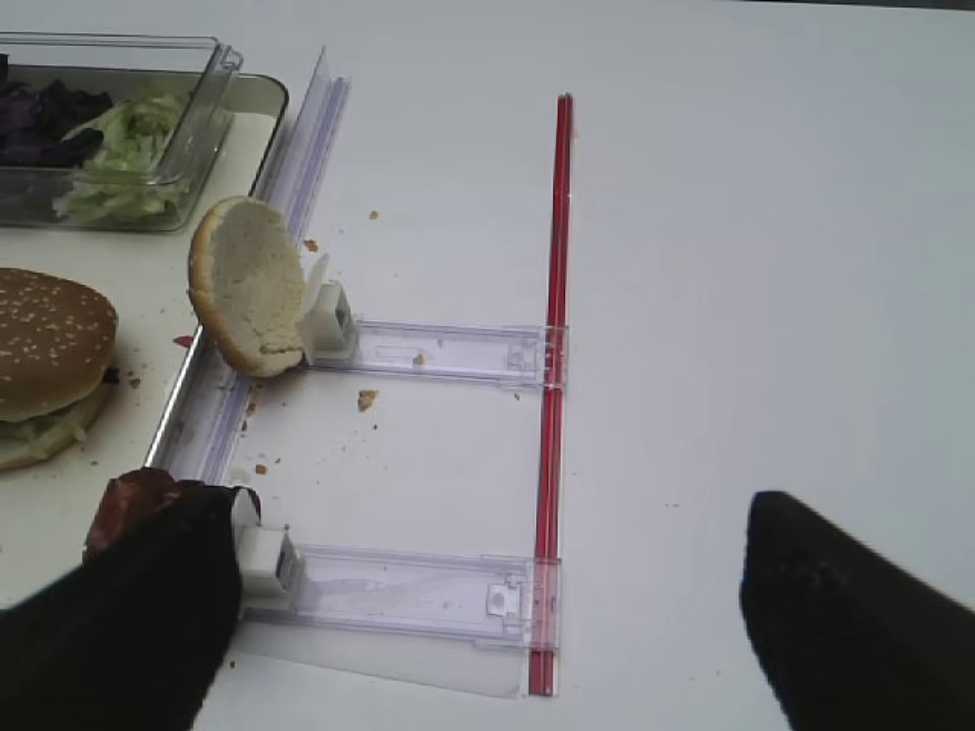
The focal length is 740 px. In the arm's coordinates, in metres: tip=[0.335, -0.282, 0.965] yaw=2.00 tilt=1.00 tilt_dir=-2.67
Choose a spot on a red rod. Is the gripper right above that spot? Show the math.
Red rod: pixel (546, 518)
Spot straight below the gripper: below the image
Gap right in the image ≈ 0.015 m
Gap up in the image ≈ 0.094 m
Image right, in the arm's axes = (cos(yaw), sin(yaw)) = (cos(2.00), sin(2.00)) = (-0.416, 0.909)
Image up, in the arm's axes = (-sin(yaw), cos(yaw)) = (-0.909, -0.416)
Move = gap right × image right + gap up × image up = 0.015 × (-0.416, 0.909) + 0.094 × (-0.909, -0.416) = (-0.092, -0.025) m
New position = tip + move = (0.335, -0.282) + (-0.092, -0.025) = (0.243, -0.307) m
Distance to move = √((-0.092)² + (-0.025)²) = 0.095 m
Lined up (within 0.02 m)? 0.095 ≥ 0.02, so no
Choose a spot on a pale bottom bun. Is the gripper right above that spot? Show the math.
Pale bottom bun: pixel (28, 442)
Spot straight below the gripper: below the image
Gap right in the image ≈ -0.225 m
Gap up in the image ≈ 0.123 m
Image right, in the arm's axes = (cos(yaw), sin(yaw)) = (cos(2.00), sin(2.00)) = (-0.416, 0.909)
Image up, in the arm's axes = (-sin(yaw), cos(yaw)) = (-0.909, -0.416)
Move = gap right × image right + gap up × image up = -0.225 × (-0.416, 0.909) + 0.123 × (-0.909, -0.416) = (-0.018, -0.256) m
New position = tip + move = (0.335, -0.282) + (-0.018, -0.256) = (0.317, -0.538) m
Distance to move = √((-0.018)² + (-0.256)²) = 0.257 m
Lined up (within 0.02 m)? 0.257 ≥ 0.02, so no
